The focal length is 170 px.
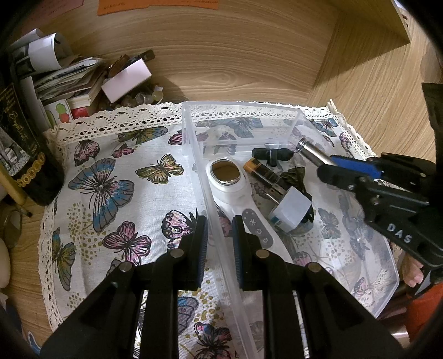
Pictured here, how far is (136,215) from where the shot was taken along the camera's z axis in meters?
0.15

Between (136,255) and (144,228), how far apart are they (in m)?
0.03

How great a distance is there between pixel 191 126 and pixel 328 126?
1.204 ft

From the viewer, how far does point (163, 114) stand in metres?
0.22

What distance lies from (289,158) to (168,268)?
0.22 m

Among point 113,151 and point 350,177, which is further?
point 113,151

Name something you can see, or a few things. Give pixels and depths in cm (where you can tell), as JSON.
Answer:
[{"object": "small white box", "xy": [126, 78], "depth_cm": 18.1}, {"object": "clear plastic bin", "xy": [194, 154]}, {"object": "butterfly-print cloth", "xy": [116, 177], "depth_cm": 17.4}]

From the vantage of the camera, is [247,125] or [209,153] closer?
[247,125]

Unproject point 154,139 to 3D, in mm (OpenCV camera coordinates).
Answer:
(-94, -55, 223)

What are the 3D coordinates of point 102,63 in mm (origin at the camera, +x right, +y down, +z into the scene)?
(-182, -176, 166)

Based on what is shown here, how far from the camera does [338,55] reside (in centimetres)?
27.1

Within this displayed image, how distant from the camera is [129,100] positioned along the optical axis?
201 millimetres

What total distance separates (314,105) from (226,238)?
17.87 inches

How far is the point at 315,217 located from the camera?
192 millimetres

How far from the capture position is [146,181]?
0.18m

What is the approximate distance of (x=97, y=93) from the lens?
0.17m

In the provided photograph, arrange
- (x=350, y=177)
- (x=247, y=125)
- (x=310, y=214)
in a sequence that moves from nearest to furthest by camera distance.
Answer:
(x=350, y=177) → (x=310, y=214) → (x=247, y=125)

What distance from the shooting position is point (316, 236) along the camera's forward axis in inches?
6.90
